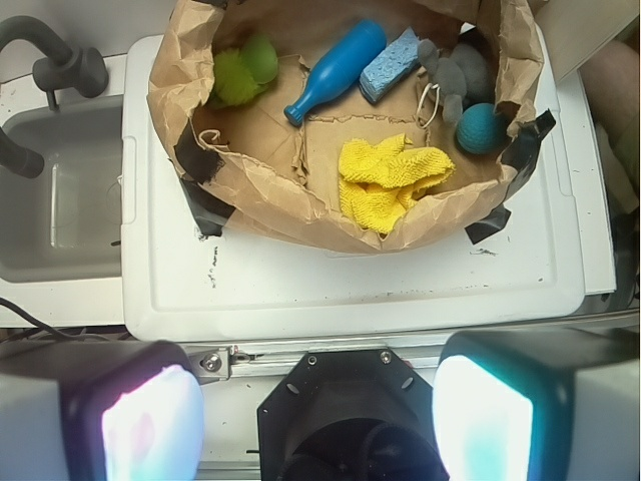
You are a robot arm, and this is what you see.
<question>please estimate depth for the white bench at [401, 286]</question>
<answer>approx. 279 millimeters</answer>
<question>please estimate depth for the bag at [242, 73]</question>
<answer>approx. 269 millimeters</answer>
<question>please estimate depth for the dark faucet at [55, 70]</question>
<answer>approx. 281 millimeters</answer>
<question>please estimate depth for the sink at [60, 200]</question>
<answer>approx. 360 millimeters</answer>
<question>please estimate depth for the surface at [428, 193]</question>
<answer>approx. 261 millimeters</answer>
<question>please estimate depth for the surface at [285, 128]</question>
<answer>approx. 293 millimeters</answer>
